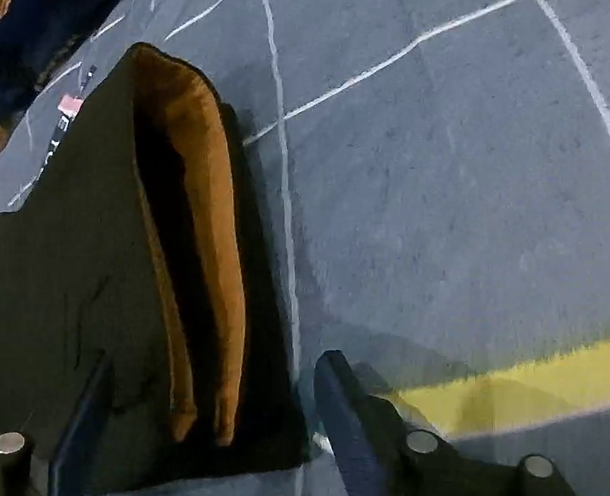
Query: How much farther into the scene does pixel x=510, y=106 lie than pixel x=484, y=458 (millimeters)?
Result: About 20 mm.
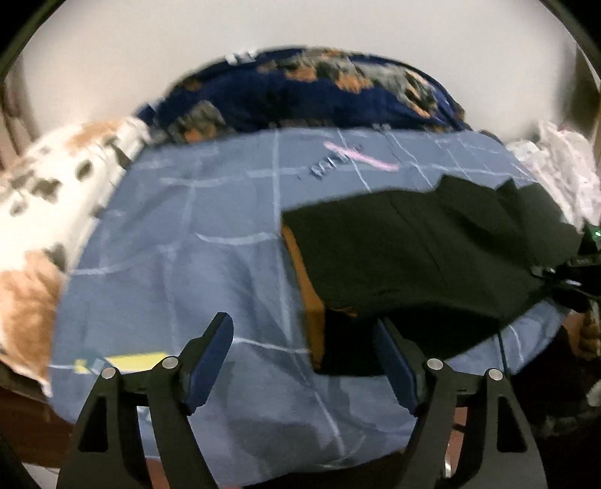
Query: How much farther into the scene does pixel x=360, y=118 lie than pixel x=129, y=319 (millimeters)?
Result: About 228 mm.
